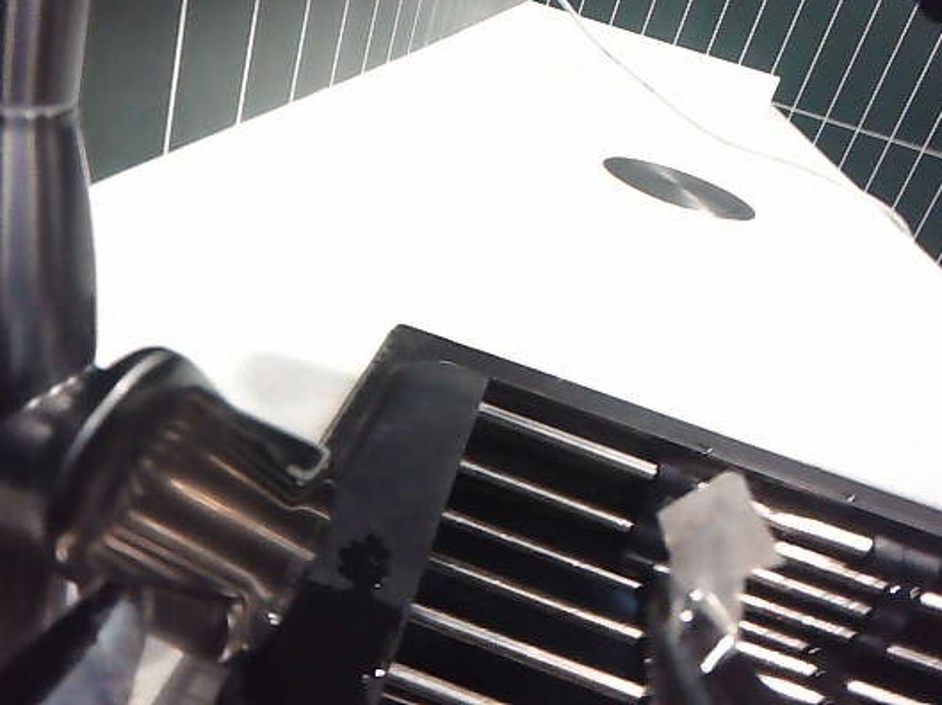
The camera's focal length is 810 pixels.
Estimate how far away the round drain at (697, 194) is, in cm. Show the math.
Actual size ≈ 16.3 cm
Endpoints: (604, 163), (754, 213)
Apparent size = √((754 − 604)² + (213 − 163)²) = 158 px
Depth = focal length × actual size ÷ apparent size = 810 × 16.3 ÷ 158 = 83.6 cm
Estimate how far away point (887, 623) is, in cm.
36.6
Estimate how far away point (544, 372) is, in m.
0.416
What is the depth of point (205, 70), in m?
0.385
